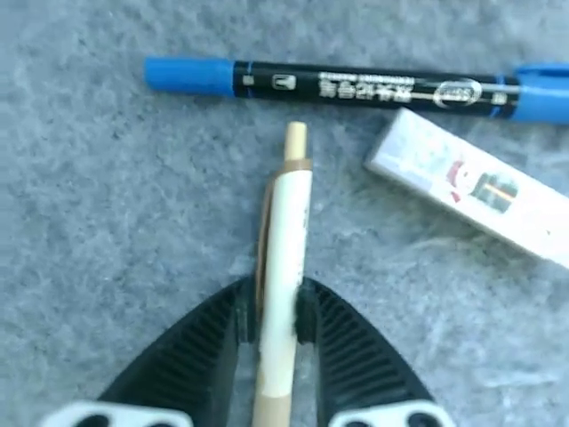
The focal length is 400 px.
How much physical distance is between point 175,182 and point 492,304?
0.102 m

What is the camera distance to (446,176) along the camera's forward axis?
0.339 feet

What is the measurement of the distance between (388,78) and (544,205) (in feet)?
0.169

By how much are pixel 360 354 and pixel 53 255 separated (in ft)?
0.323

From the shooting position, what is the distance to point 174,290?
0.409 ft

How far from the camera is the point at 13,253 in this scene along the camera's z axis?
0.127m

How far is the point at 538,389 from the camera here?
0.119 meters

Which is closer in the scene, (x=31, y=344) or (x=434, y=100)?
(x=434, y=100)

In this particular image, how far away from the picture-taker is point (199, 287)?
0.124 m

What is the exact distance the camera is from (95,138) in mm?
123

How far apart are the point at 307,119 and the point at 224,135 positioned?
0.025 metres

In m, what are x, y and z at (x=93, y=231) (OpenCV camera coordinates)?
(-0.063, 0.006, 0.125)

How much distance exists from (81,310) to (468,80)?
0.132 meters

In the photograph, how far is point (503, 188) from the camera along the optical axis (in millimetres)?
102

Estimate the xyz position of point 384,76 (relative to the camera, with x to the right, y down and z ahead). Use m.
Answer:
(0.024, -0.037, 0.108)

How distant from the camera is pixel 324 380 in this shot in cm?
8.6

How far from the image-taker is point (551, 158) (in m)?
0.115

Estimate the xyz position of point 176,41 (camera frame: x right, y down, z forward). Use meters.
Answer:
(-0.035, -0.051, 0.120)
